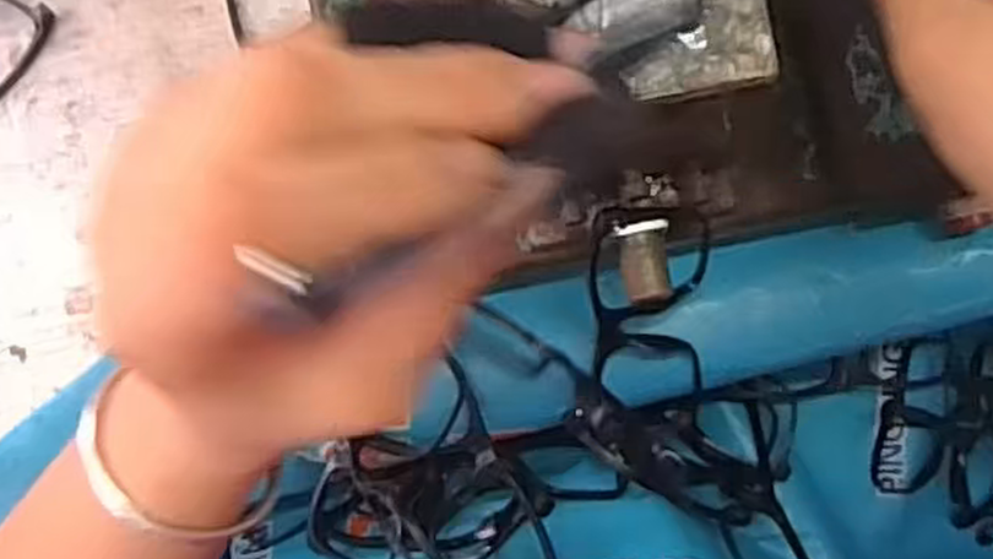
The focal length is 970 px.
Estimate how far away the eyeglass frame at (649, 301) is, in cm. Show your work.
Edges: (703, 214), (692, 422)
Actual size ≈ 9.0 cm
Size in pixels = √((703 - 692)² + (422 - 214)²) = 208 px
Distance = focal length · actual size / size in pixels = 970 · 9.0 / 208 = 42.0 cm
